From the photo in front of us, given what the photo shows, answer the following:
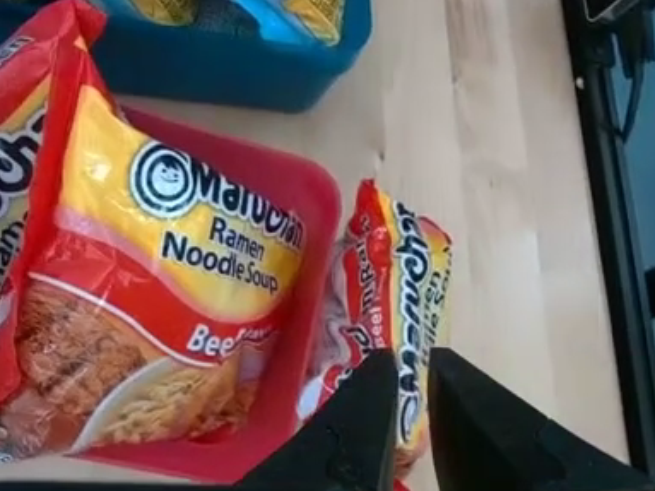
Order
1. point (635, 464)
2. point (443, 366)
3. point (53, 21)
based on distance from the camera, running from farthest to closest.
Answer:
point (635, 464) → point (53, 21) → point (443, 366)

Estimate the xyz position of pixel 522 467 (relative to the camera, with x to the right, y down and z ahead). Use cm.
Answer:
(2.2, 2.5, 5.9)

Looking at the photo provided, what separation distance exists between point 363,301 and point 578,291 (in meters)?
0.184

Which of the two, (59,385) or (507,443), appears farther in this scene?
(59,385)

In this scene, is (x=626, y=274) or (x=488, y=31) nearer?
(x=626, y=274)

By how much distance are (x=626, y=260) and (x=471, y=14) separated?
18.8 cm

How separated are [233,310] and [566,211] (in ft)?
0.774

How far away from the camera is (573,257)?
0.332m

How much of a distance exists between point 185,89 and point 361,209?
11.6 centimetres

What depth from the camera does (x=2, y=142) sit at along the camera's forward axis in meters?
0.172

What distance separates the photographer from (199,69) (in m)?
0.262

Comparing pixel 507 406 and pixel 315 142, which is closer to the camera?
pixel 507 406

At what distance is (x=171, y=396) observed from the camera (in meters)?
0.187

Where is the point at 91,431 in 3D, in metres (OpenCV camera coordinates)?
(-0.071, 0.056, 0.167)

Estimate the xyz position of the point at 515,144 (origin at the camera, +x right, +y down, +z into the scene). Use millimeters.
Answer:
(118, -63, 344)

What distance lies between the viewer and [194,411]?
8.21 inches

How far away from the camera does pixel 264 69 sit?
10.29 inches

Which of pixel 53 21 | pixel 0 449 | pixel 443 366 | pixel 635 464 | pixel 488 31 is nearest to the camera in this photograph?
pixel 443 366

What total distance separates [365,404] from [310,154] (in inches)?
9.36

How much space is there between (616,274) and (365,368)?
0.979 feet

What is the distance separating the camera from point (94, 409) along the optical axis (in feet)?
0.540

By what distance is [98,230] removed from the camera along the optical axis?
15.8cm

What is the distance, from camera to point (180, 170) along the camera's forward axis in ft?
0.572
